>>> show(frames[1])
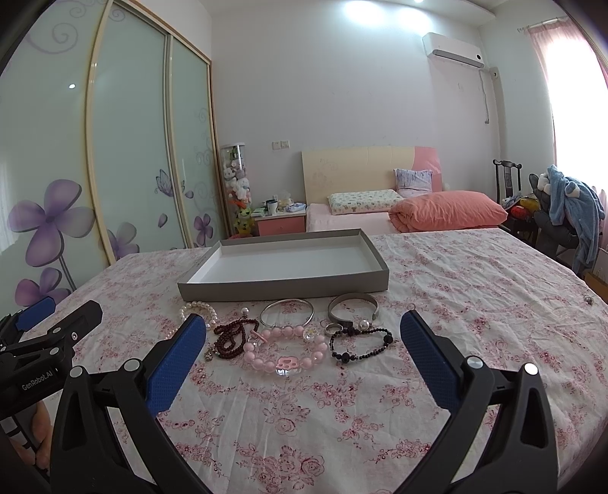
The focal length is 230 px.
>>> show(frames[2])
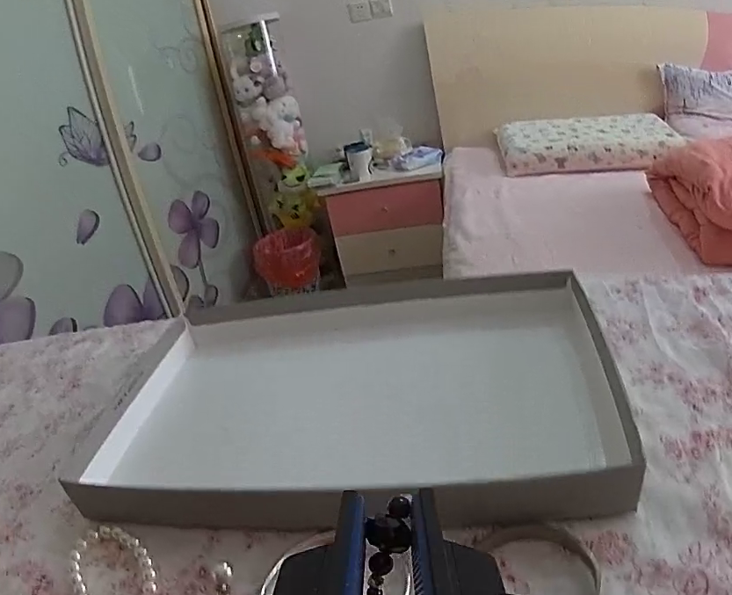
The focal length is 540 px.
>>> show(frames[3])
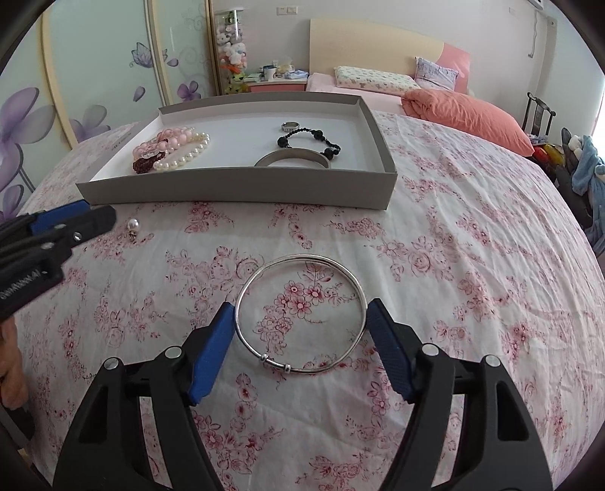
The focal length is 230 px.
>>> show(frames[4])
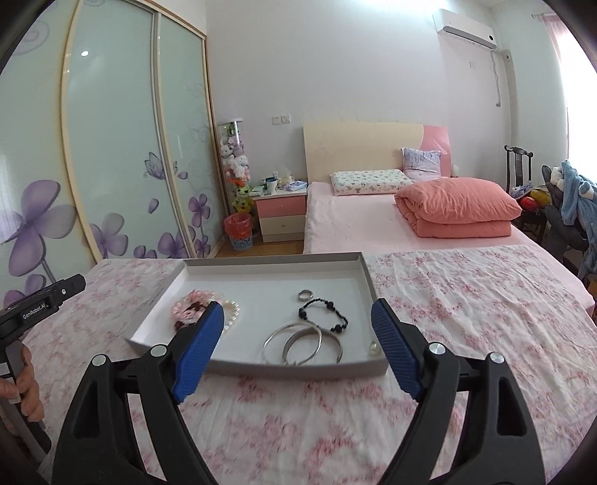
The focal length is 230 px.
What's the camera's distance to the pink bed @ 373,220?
It's roughly 1.308 metres from the lens.
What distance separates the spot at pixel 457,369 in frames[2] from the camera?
The camera is 0.362 metres from the spot at pixel 457,369 in frames[2].
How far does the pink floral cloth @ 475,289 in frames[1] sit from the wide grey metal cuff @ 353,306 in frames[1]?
My estimate is 0.201 metres.
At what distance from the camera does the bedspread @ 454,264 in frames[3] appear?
0.142 metres, roughly.
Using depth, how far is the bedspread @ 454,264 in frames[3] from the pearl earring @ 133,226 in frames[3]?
Somewhere around 0.251 metres.
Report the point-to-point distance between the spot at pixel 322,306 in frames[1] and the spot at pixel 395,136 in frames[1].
approx 2.420 metres
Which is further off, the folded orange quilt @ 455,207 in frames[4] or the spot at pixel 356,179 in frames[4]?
The spot at pixel 356,179 in frames[4] is farther.
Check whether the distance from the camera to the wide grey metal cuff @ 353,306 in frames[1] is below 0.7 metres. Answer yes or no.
Yes.
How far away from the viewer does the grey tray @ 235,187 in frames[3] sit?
Roughly 0.166 metres.
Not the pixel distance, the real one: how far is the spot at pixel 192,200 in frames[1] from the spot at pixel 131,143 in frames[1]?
Roughly 0.789 metres.
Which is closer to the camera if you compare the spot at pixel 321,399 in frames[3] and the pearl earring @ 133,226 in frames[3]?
The spot at pixel 321,399 in frames[3] is closer.
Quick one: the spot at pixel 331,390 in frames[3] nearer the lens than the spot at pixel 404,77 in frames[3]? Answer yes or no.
Yes.
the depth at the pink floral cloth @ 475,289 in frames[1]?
Around 0.289 metres.
